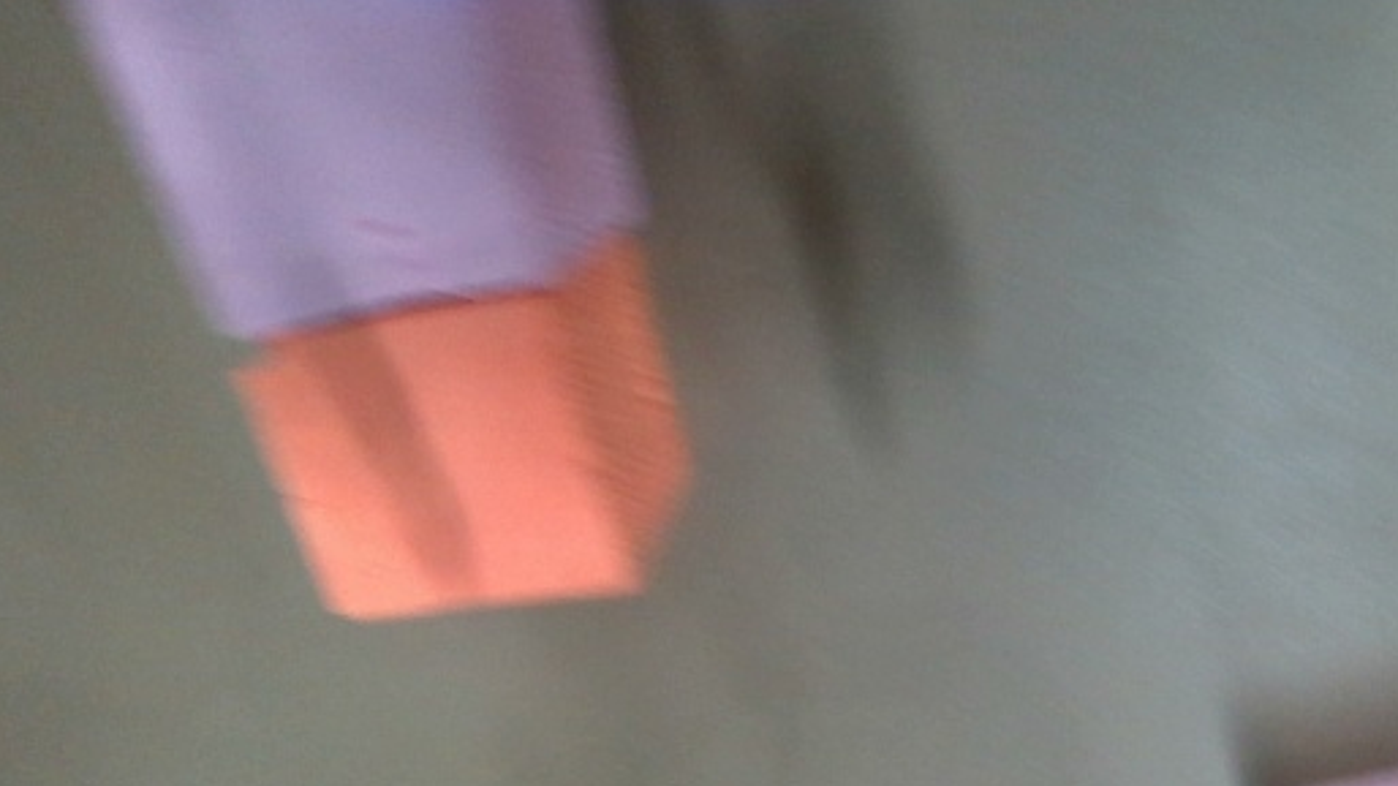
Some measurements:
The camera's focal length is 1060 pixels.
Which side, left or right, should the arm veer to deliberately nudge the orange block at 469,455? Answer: Left.
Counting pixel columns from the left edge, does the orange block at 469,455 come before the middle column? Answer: Yes.
